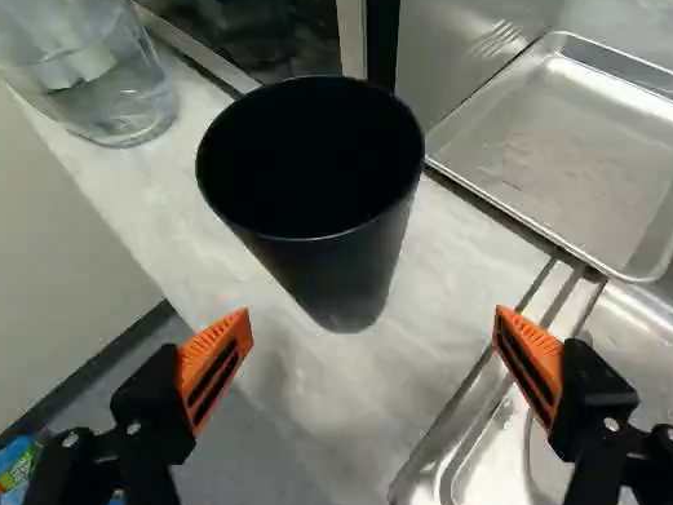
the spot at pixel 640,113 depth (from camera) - 13in
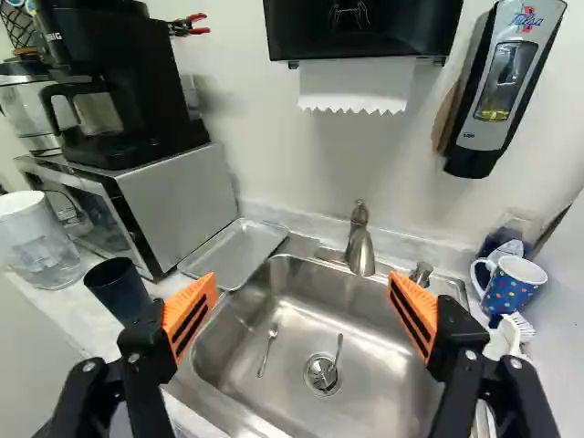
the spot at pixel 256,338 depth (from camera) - 27in
